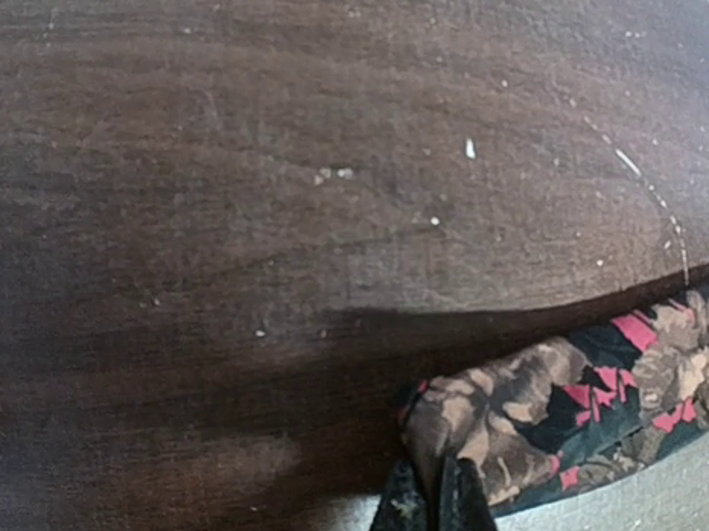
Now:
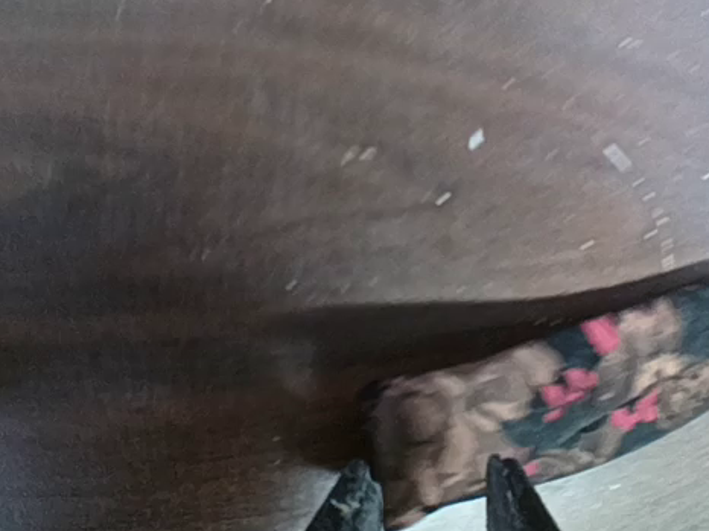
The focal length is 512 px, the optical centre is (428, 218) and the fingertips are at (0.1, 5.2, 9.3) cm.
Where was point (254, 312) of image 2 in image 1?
[219, 366]
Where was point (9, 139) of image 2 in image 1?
out of view
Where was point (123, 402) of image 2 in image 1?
[77, 475]
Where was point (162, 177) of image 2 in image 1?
[103, 212]
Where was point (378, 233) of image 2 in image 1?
[360, 265]
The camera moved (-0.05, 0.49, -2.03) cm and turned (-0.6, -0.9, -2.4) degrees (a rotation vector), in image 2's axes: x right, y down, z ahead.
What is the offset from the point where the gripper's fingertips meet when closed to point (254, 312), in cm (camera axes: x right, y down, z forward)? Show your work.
Match in image 1: (219, 366)
Lens distortion: too large to triangulate
Depth ~ 11.5 cm
Right of the camera ~ -4.1 cm
Down from the camera ~ 2.2 cm
From the fingertips = (right, down, depth) - fingertips = (-4.1, 2.2, 11.5) - (0.1, 5.2, 9.3) = (-4.2, -3.0, 2.2) cm
Between the fingers? no
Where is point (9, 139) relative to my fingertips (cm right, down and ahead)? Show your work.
Match in image 1: out of view, so can't triangulate
Depth ~ 9.2 cm
Right of the camera ~ -9.9 cm
Down from the camera ~ -1.9 cm
From the fingertips = (right, down, depth) - fingertips = (-9.9, -1.9, 9.2) - (0.1, 5.2, 9.3) = (-10.0, -7.1, -0.1) cm
Between the fingers? no
